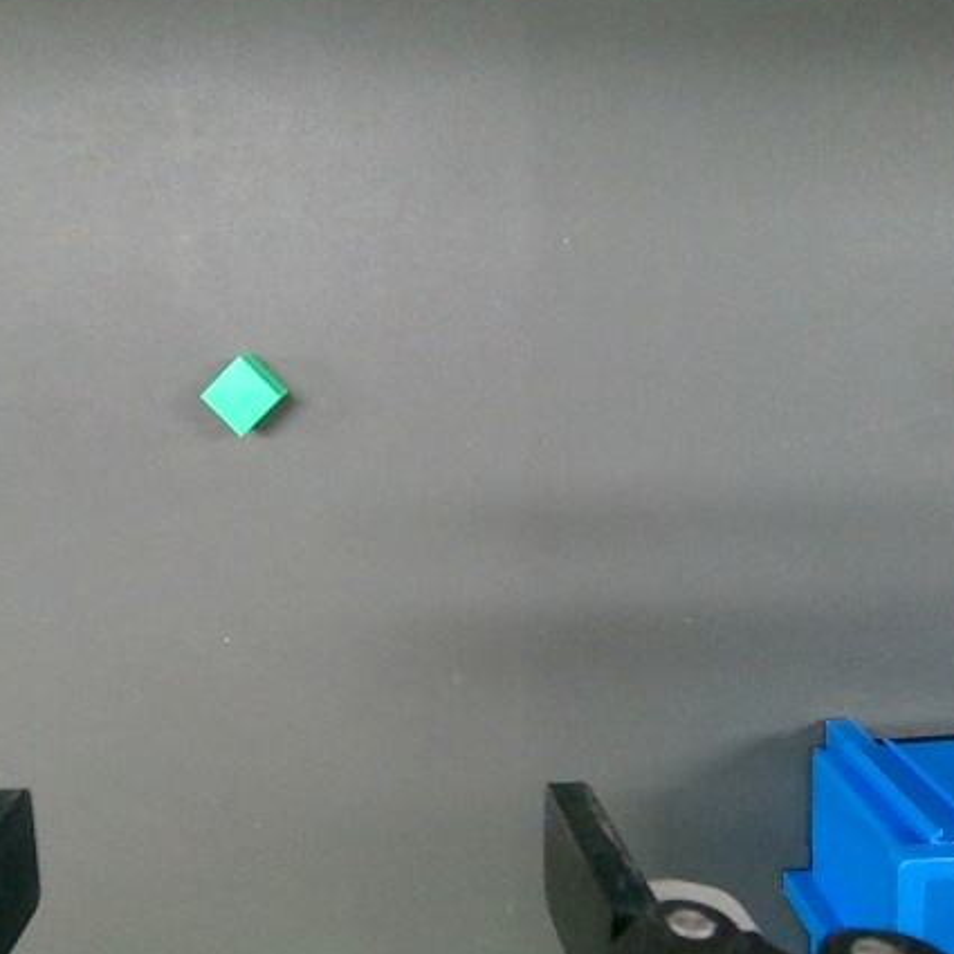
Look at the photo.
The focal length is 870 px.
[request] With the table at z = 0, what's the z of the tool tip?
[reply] Roughly 41.0cm
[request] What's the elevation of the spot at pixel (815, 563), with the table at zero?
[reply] Roughly 0.0cm
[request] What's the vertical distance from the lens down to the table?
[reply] Roughly 55.2cm
